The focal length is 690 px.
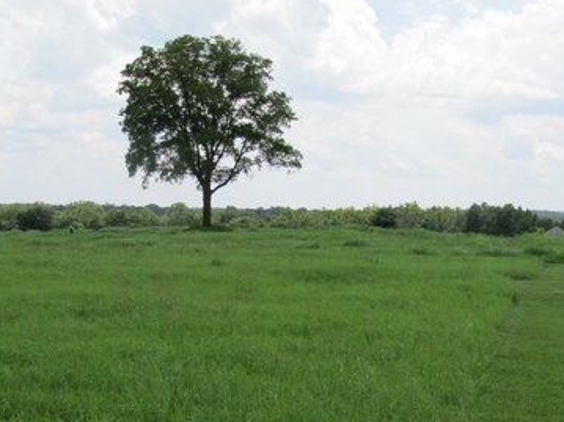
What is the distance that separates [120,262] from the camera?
21.6m

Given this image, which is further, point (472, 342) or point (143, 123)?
point (143, 123)

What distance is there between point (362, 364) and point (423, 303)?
5.33m

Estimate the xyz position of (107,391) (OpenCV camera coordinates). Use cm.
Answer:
(-181, 188, 708)

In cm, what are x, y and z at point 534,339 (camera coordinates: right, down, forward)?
(387, 198, 1038)

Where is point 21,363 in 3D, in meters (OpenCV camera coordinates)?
(-3.13, 1.84, 8.27)

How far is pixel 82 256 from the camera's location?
77.8ft

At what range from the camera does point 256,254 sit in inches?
957

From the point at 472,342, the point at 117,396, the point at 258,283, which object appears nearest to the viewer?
the point at 117,396

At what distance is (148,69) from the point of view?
140 ft

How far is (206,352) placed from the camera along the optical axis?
8776 mm

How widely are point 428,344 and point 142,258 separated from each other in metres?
15.5

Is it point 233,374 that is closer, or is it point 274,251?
point 233,374

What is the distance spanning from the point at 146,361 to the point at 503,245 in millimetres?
25404

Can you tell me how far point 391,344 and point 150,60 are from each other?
3620cm

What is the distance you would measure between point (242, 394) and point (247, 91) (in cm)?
3686

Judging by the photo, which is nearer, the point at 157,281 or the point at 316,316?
the point at 316,316

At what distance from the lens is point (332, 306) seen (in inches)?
501

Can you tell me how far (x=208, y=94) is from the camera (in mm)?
40964

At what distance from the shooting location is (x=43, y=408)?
6.56 meters

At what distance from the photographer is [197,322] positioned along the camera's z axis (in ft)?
35.9

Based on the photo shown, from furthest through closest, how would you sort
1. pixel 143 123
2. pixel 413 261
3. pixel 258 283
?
1. pixel 143 123
2. pixel 413 261
3. pixel 258 283

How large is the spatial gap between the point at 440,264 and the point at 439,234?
16426 mm
